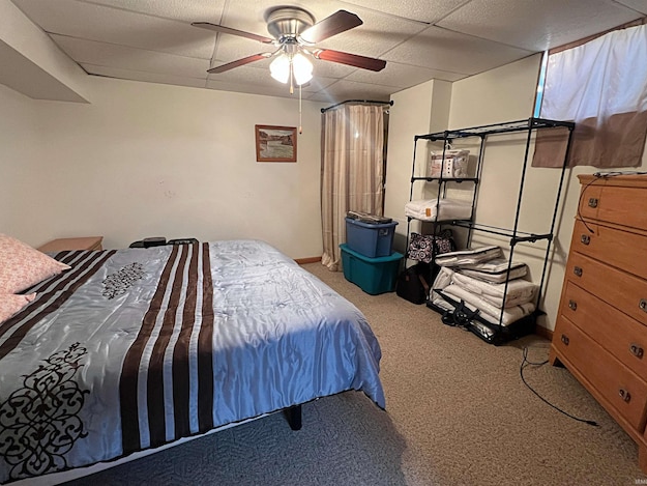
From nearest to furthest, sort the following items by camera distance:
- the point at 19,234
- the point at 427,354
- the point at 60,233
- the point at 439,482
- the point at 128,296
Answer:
the point at 439,482
the point at 128,296
the point at 427,354
the point at 19,234
the point at 60,233

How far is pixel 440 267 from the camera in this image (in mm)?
3063

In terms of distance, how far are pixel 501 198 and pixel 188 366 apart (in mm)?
2795

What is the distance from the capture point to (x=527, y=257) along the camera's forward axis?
2597 millimetres

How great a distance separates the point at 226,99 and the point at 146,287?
103 inches

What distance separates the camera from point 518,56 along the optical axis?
243cm

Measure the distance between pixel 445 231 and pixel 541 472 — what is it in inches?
89.2

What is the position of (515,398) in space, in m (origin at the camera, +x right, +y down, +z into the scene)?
(1.15, 0.93, 1.82)

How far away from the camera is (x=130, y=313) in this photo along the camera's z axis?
1426mm

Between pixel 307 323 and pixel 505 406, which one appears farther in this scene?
pixel 505 406

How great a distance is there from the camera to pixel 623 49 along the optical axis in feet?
6.27

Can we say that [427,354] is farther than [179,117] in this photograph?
No

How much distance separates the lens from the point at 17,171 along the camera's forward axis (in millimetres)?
2629

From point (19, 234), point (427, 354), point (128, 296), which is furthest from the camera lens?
point (19, 234)

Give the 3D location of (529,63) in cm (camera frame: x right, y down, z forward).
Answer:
(164, -143, 243)

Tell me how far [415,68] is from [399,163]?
1091 mm

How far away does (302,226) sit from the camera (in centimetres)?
425

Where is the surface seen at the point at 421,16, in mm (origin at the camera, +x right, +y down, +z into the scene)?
(586, -1353, 1813)

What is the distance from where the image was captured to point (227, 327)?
130cm

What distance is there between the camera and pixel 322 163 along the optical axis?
4.14 meters

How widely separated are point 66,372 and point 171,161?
2909 mm

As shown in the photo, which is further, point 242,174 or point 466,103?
point 242,174

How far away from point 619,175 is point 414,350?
1.61 m
